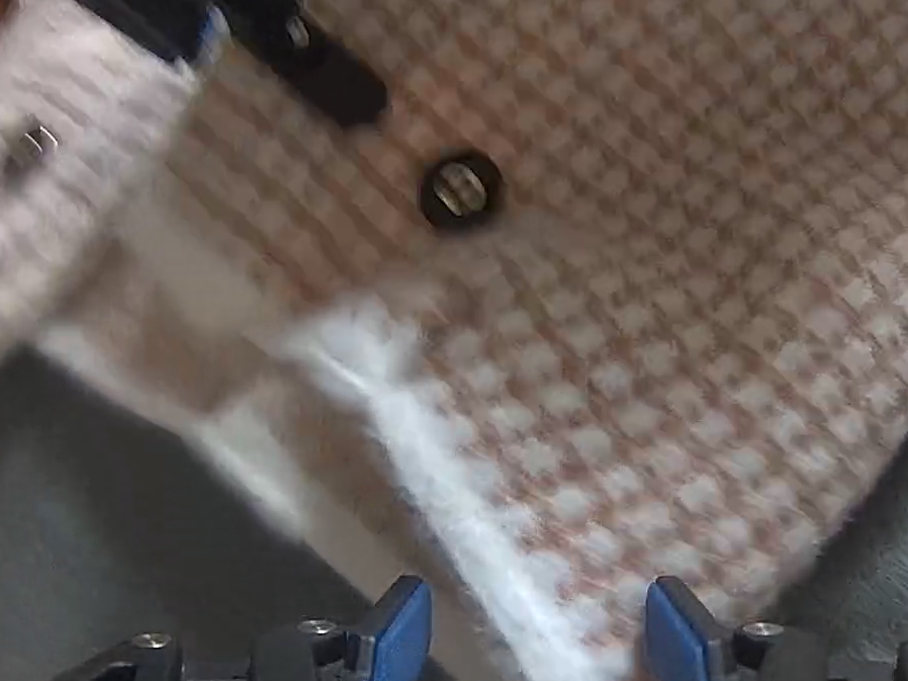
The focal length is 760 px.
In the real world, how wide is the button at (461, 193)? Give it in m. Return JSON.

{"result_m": 0.024}

